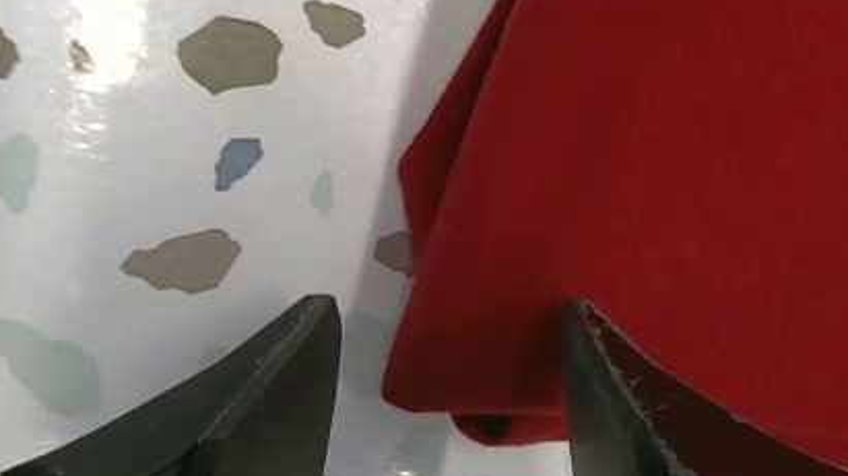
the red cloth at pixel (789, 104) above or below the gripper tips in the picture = above
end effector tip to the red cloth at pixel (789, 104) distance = 85 mm
